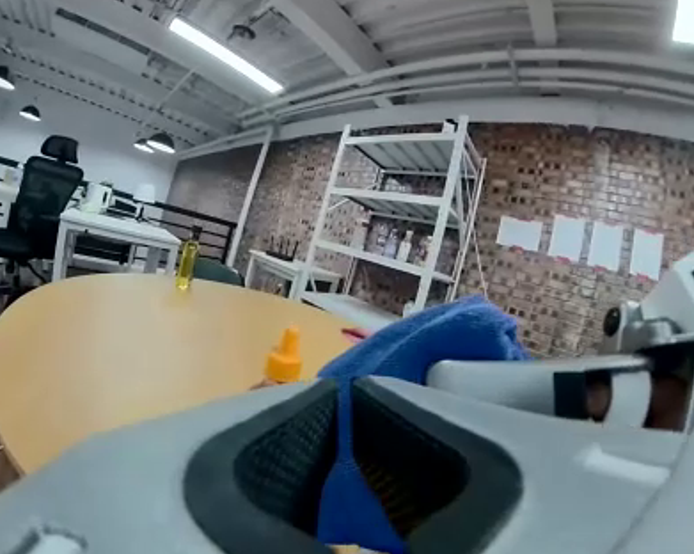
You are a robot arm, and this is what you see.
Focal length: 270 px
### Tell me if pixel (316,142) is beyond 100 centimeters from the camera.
Yes.

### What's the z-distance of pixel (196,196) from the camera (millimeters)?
4987

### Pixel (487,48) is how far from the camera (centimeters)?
162.3

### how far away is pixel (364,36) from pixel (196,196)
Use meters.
4.590

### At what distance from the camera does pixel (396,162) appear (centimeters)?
216.8

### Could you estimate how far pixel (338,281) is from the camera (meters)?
2.603

